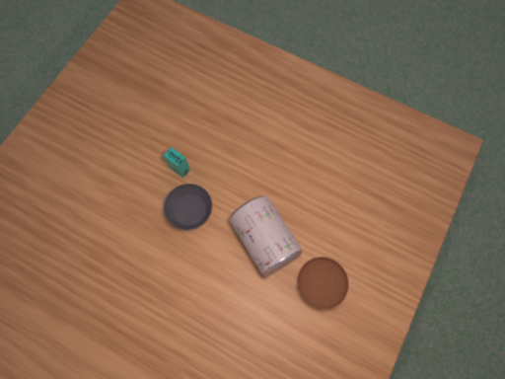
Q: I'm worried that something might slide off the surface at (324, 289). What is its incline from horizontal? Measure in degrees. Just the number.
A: 0
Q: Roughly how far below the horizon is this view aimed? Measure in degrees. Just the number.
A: 71
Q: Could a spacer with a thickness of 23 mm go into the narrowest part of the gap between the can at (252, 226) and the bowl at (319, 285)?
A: No
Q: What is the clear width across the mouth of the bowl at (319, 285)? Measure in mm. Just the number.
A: 80
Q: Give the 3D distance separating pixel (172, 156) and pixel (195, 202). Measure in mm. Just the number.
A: 90
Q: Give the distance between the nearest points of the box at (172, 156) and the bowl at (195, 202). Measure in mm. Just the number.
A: 19
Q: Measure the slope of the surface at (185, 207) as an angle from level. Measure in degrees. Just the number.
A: 0
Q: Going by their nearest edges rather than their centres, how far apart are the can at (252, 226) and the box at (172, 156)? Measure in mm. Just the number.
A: 118
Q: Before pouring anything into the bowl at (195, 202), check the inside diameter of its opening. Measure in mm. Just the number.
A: 79
